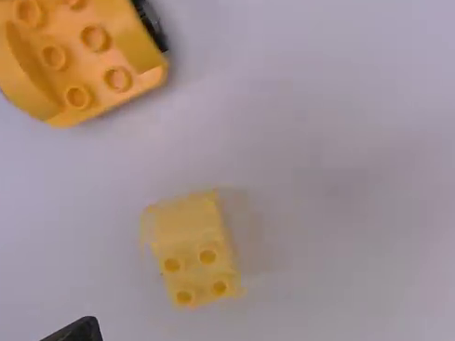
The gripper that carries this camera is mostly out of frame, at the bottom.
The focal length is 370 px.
To be level with the yellow block at (195, 255), the gripper must still advance 6.3 centimetres.
The arm's lateral step to align the jaws with the yellow block at (195, 255) is 3.8 centimetres left.
